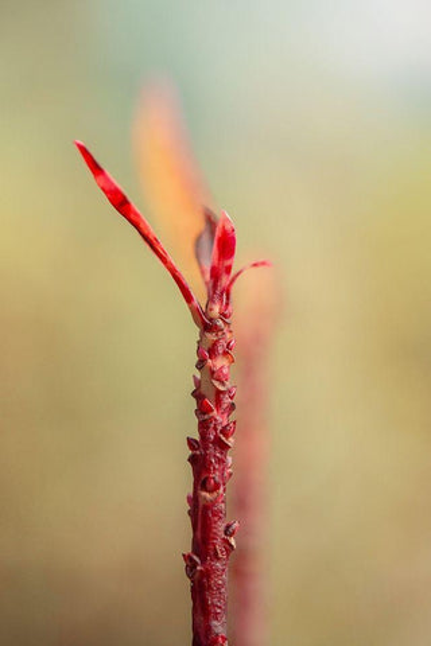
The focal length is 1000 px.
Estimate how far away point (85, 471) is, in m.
0.117
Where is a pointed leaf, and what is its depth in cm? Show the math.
Pixel: (140, 228)
Edges: (77, 141), (204, 322)
Size in pixels = √((204 - 77)² + (322 - 141)²) = 221 px
Physical size ≈ 2.0 cm
Distance from the camera = focal length × physical size / size in pixels = 1000 × 2.0 / 221 = 9.0 cm
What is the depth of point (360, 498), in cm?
11.9
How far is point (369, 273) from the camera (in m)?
0.120
